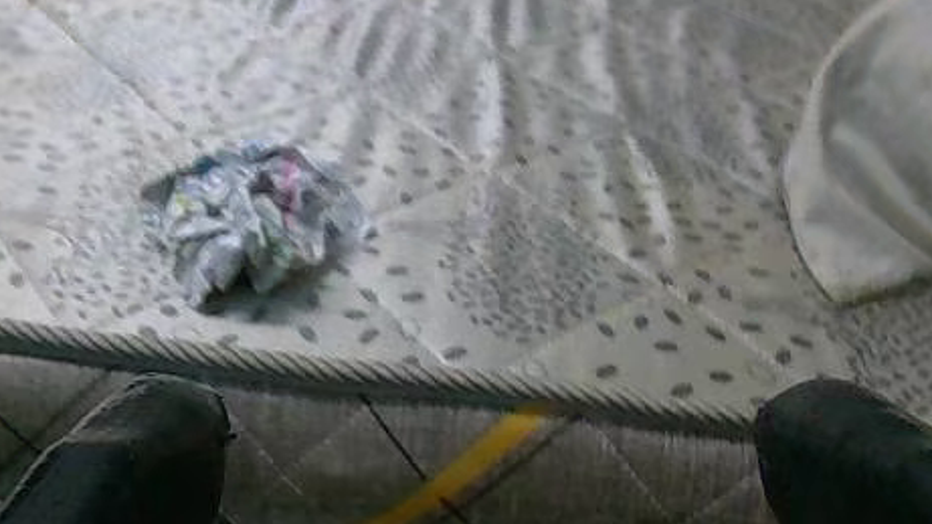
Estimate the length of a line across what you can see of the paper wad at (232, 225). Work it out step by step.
Real size ≈ 7.8 cm
Edge pixels: (171, 256), (337, 173)
Apparent size = √((337 - 171)² + (256 - 173)²) = 186 px
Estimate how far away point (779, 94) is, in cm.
47.5
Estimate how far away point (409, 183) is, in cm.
37.7
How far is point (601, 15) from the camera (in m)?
0.541
